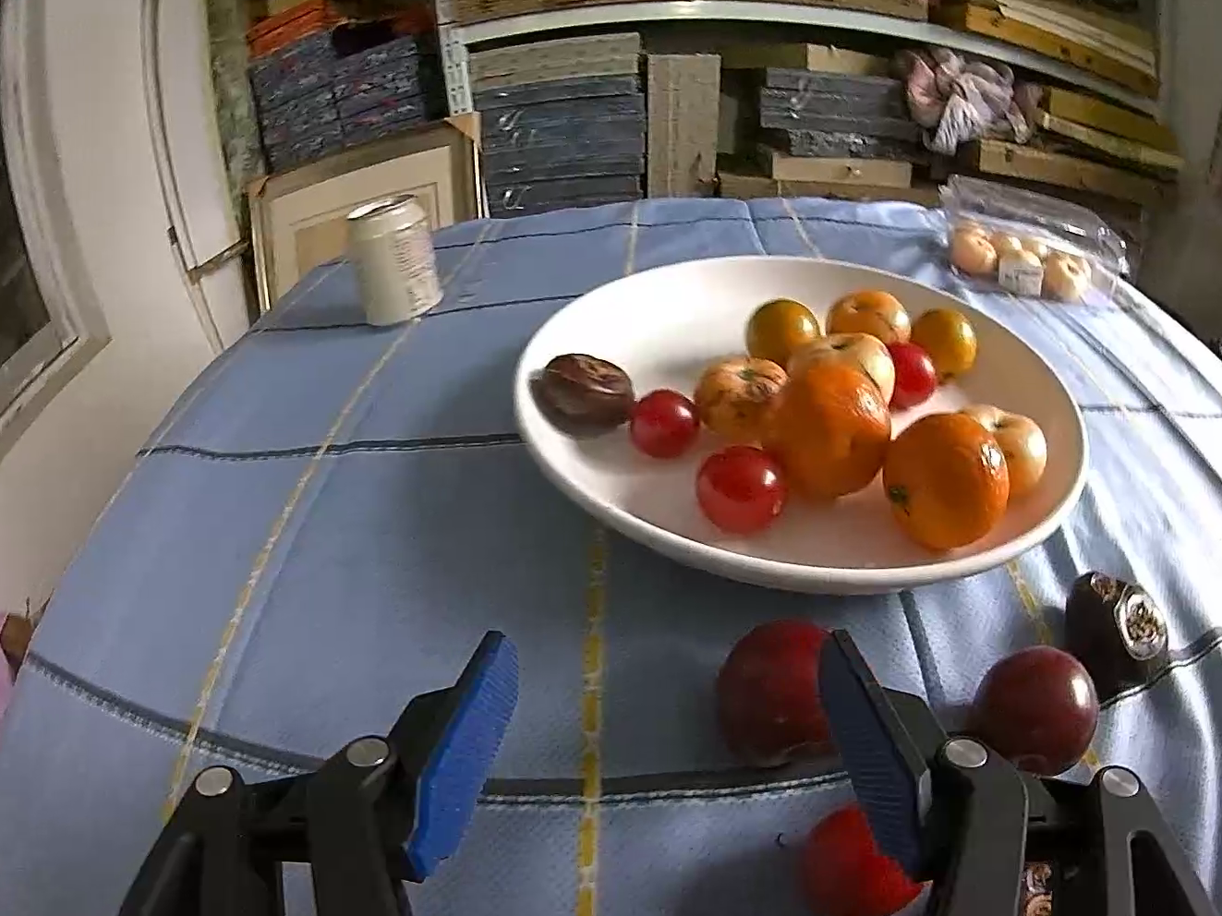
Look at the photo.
Query: If the picture were mirrored horizontally, on which side of the dark fruit at 1034,714 would the tomato at 741,488 show up, right or left?
Result: Right.
Query: If a function returns true when its first argument is farther from the camera, does `check(the tin can at 392,251, the dark fruit at 1034,714)` return true?
Result: Yes.
Query: Suppose the dark fruit at 1034,714 is dragged straight away from the tomato at 741,488. Which way does it move in the camera's view, right or left?
Result: Right.
